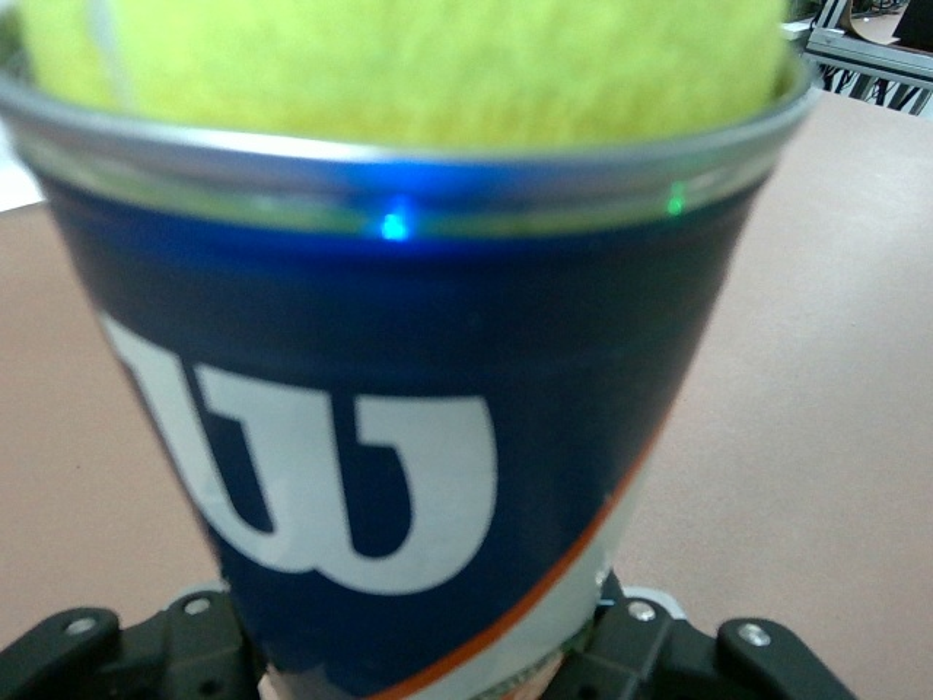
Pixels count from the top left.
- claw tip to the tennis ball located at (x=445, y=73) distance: 142 mm
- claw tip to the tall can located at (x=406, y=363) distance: 120 mm
